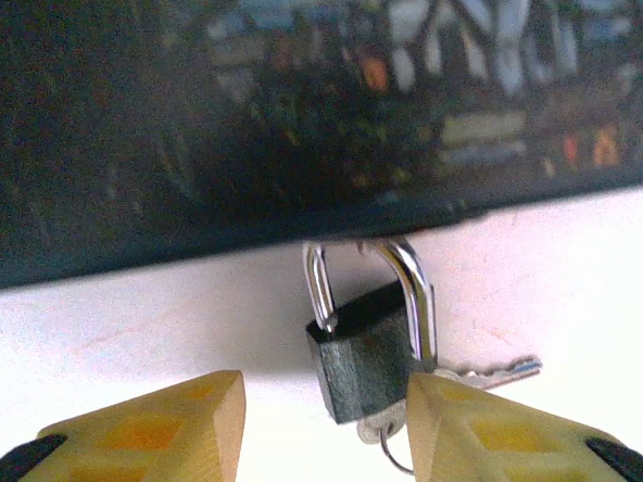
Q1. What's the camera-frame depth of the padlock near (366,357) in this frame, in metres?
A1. Roughly 0.105 metres from the viewpoint.

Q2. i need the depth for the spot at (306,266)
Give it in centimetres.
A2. I'd say 11.4 centimetres.

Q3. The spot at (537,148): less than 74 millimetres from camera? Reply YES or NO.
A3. YES.

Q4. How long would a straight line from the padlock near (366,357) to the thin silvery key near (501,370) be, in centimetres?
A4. My estimate is 4.6 centimetres.

